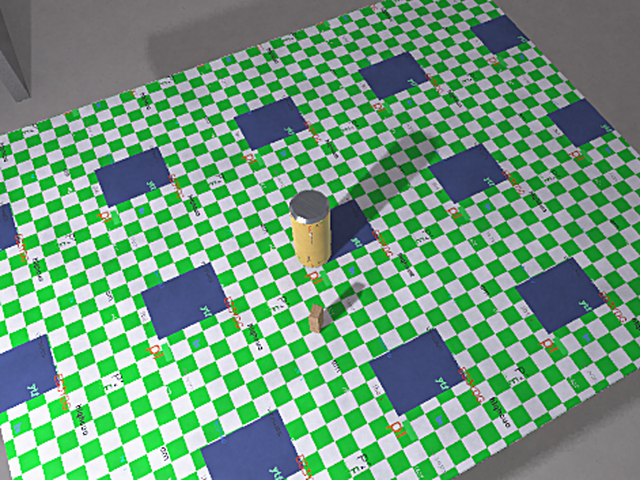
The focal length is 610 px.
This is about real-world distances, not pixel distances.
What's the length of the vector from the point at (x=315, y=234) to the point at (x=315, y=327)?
Approx. 0.126m.
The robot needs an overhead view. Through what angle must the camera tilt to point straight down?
Approx. 29 degrees.
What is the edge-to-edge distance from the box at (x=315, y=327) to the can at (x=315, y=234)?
Approx. 0.078m.
